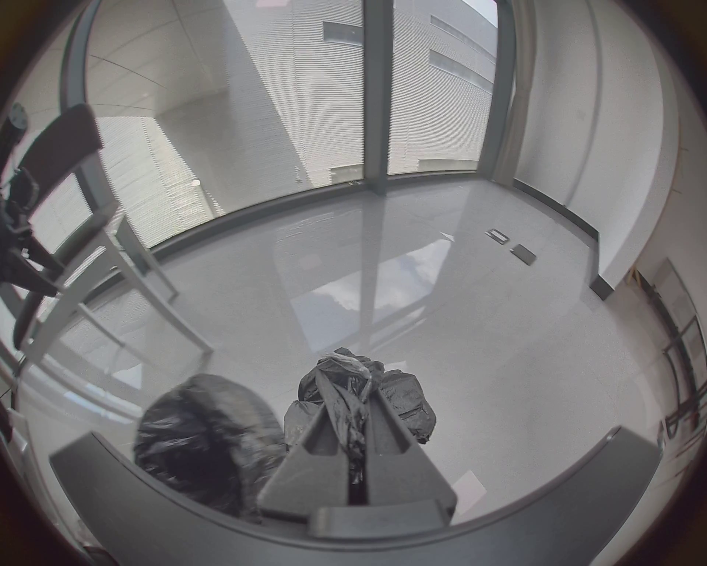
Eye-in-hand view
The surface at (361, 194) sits 115.8 cm from the camera.
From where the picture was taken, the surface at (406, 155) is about 120.0 cm away.
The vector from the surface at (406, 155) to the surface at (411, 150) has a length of 5.3 cm.
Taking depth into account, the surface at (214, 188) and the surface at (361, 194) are 85.6 cm apart.
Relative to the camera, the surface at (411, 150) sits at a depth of 118.9 cm.
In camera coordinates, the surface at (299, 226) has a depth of 90.5 cm.
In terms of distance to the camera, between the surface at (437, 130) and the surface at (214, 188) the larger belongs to the surface at (437, 130).
